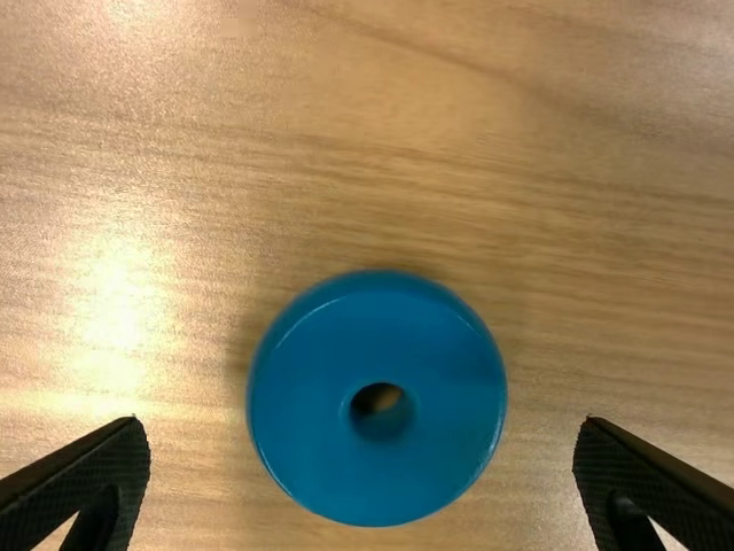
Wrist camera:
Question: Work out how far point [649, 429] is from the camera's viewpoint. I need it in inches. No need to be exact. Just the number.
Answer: 5

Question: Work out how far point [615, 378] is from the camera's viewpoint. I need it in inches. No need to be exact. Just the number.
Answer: 5

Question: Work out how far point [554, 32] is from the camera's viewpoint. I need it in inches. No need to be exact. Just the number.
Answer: 5

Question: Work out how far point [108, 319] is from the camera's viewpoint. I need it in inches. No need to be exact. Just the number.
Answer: 5

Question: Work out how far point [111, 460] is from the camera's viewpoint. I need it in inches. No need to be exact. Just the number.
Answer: 3

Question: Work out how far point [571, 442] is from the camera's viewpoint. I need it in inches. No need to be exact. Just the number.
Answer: 5

